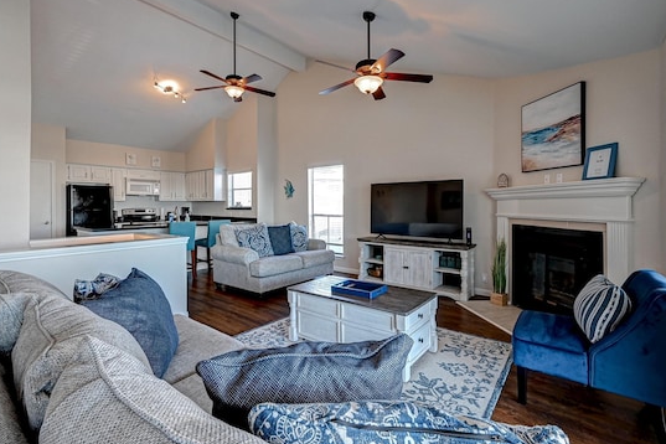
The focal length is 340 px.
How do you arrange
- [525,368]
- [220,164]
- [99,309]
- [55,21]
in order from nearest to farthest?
[99,309]
[525,368]
[55,21]
[220,164]

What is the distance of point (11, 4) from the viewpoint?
9.14 ft

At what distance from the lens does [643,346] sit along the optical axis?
1883 millimetres

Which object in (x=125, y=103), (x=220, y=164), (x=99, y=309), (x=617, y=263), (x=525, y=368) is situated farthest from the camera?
(x=220, y=164)

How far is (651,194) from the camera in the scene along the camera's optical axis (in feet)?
9.68

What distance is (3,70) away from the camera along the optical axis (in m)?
2.77

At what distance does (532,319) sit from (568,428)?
60 cm

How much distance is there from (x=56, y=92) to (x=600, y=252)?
24.4 feet

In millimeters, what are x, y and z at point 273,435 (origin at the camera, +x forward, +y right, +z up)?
(586, -101, -357)

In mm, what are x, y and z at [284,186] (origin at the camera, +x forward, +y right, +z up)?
(6792, -981, 717)

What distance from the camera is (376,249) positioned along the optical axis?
5.49 m

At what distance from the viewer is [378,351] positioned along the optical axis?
3.03 ft

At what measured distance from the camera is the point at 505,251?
4.15 m

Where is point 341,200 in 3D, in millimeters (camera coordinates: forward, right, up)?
(6052, 138, 394)

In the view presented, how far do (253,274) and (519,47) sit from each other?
3.69m

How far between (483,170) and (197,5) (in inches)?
167

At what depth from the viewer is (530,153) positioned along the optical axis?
393 cm

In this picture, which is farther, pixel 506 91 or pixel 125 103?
pixel 125 103

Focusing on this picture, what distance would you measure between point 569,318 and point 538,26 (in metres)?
2.23

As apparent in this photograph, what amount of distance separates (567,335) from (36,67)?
6765mm

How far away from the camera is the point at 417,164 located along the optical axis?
5087 millimetres

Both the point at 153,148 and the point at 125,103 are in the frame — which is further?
the point at 153,148

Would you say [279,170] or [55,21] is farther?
[279,170]
